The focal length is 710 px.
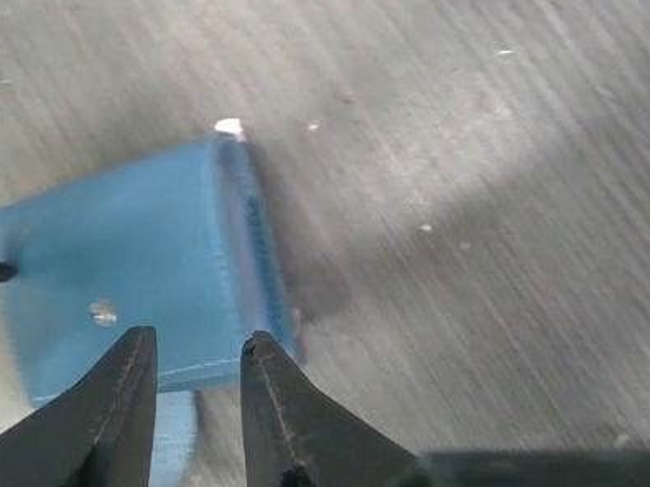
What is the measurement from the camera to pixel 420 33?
205 millimetres

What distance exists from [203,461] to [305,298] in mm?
73

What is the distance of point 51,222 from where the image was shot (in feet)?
0.731

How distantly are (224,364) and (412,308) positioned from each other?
58 millimetres

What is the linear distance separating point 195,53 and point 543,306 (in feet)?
0.423

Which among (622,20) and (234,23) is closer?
(622,20)

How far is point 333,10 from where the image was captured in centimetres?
21.1

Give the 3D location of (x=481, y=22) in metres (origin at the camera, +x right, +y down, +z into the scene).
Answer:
(0.041, -0.059, 0.200)

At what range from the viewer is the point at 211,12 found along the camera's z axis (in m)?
0.221

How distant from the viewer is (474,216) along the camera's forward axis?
0.682 ft

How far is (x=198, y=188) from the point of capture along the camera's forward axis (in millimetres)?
206

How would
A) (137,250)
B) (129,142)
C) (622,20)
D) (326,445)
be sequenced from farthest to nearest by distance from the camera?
(129,142)
(137,250)
(622,20)
(326,445)

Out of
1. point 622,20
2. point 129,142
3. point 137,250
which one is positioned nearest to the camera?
point 622,20

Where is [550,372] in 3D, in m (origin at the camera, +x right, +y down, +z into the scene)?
(0.061, 0.036, 0.208)

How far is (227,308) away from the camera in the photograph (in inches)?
8.10

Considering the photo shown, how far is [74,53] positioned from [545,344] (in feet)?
0.581

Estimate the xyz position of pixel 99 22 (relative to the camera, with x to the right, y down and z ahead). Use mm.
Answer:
(-76, -75, 234)

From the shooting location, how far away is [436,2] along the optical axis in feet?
0.663

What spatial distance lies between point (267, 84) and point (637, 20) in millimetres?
99

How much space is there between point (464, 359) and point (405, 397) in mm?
22

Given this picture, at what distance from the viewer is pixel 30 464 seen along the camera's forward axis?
0.241 feet

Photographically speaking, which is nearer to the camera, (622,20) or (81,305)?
(622,20)

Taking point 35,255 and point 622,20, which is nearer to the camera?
point 622,20
